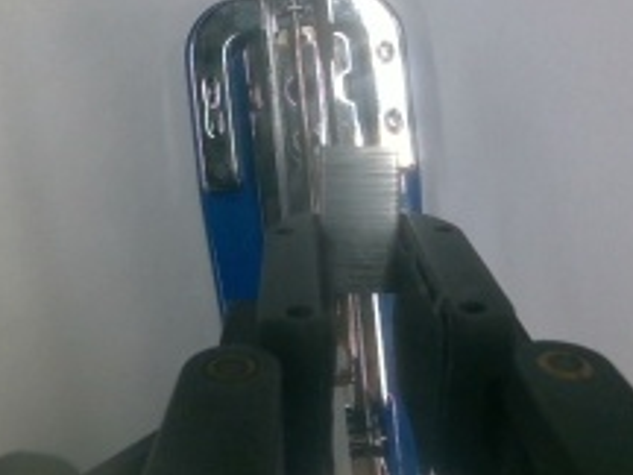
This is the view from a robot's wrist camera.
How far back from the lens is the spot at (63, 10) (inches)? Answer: Approx. 6.7 inches.
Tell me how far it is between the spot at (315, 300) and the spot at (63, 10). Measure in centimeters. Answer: Approx. 13.4 centimeters.
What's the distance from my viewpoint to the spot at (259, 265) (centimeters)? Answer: Approx. 16.1 centimeters.
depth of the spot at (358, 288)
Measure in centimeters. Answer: Approx. 10.9 centimeters.
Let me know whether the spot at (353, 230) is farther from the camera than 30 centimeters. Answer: No.
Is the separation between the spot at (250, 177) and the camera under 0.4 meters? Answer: Yes.
